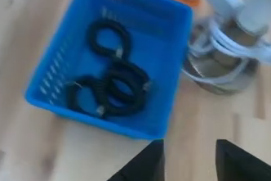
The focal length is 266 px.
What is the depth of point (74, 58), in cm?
27.6
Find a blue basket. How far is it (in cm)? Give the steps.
Position in the image: (53, 78)
Edge pixels: (55, 33), (177, 81)
Span in pixels = √((177 - 55)² + (81 - 33)²) = 131 px
Real span ≈ 11.3 cm
Depth = focal length · real span / span in pixels = 266 · 11.3 / 131 = 22.9 cm
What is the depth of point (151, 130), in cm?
23.8
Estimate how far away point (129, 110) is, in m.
0.26
